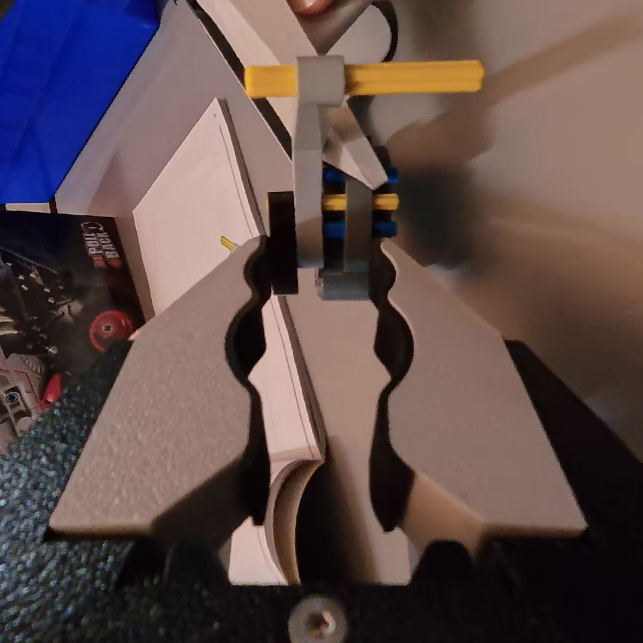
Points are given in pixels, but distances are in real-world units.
The estimated distance from the spot at (636,499) to the spot at (411,14) is 17.6 cm.
The depth of the spot at (385,261) is 12.2 cm.
In camera coordinates, the spot at (235,411) has a depth of 8.1 cm.
The distance from the camera to the spot at (426,59) is 17.2 cm.
The picture puts the spot at (191,17) at a depth of 27.7 cm.
